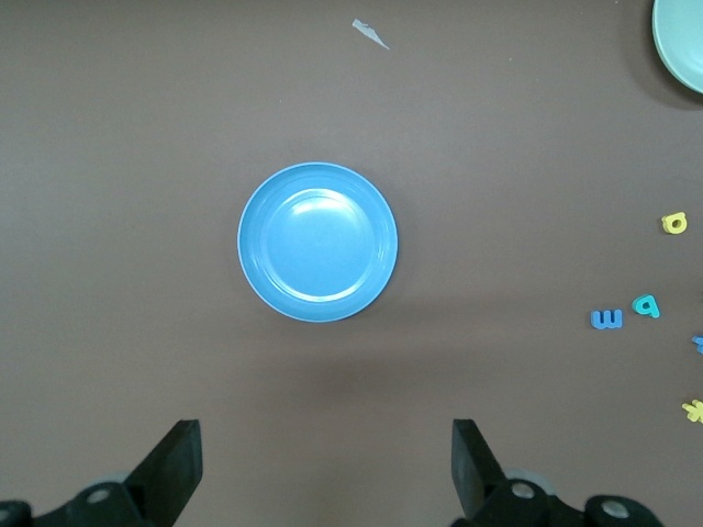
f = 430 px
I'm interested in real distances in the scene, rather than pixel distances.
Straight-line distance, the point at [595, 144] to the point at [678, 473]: 45.4 centimetres.
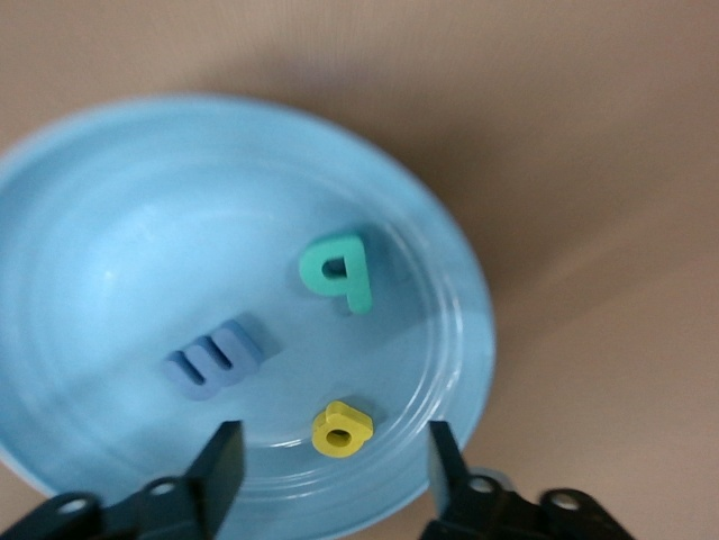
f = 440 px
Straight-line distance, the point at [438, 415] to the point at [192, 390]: 10.4 centimetres.
